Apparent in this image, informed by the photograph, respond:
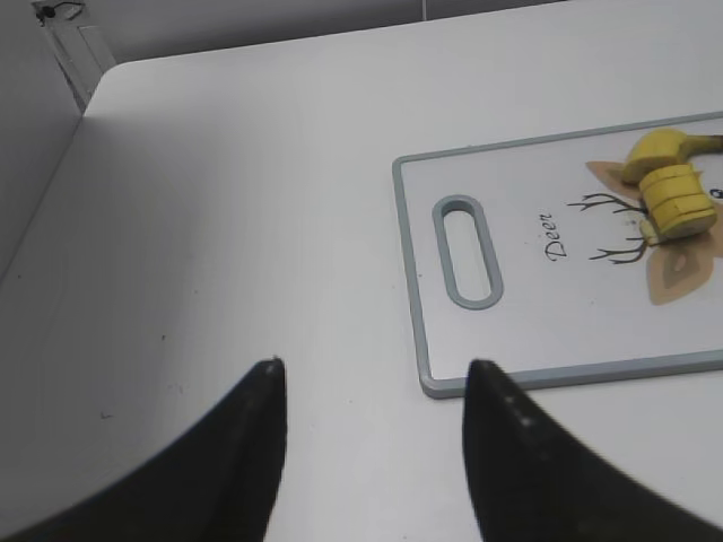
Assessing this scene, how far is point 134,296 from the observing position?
43.2 centimetres

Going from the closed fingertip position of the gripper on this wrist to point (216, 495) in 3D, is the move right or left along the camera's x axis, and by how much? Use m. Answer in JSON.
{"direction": "left", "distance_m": 0.022}

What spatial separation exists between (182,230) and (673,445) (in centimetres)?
38.5

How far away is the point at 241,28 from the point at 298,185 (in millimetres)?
301

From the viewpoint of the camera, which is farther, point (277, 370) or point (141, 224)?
point (141, 224)

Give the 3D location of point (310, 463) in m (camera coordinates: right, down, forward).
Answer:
(-0.031, 0.126, 0.333)

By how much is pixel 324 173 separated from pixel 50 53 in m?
0.305

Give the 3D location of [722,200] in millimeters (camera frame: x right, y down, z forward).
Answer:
(269, -39, 418)

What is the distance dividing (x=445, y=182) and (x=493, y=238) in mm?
72

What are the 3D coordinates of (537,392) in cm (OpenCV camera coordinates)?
(10.8, 8.7, 34.5)

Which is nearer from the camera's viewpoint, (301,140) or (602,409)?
(602,409)

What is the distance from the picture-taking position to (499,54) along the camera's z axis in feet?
1.918

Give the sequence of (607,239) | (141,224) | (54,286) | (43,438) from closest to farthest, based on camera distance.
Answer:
(43,438), (607,239), (54,286), (141,224)

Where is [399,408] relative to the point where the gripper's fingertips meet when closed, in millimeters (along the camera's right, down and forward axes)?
(21, 62, 228)

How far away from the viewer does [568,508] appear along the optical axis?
67 millimetres

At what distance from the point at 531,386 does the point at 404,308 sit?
0.099 metres

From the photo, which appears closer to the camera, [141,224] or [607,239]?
[607,239]

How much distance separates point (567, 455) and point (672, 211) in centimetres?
35.5

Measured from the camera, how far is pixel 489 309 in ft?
1.247

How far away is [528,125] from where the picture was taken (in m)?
0.505

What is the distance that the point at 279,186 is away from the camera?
1.621 ft

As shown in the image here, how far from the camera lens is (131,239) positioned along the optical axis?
0.473 m

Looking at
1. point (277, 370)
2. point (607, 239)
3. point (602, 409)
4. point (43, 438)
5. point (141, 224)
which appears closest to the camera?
point (277, 370)

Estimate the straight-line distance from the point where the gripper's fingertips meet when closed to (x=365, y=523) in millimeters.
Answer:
220

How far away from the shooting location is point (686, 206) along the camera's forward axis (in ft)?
1.240

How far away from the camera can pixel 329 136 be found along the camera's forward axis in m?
0.533

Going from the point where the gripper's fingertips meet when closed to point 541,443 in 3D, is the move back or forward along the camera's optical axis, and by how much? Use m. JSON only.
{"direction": "back", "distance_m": 0.036}
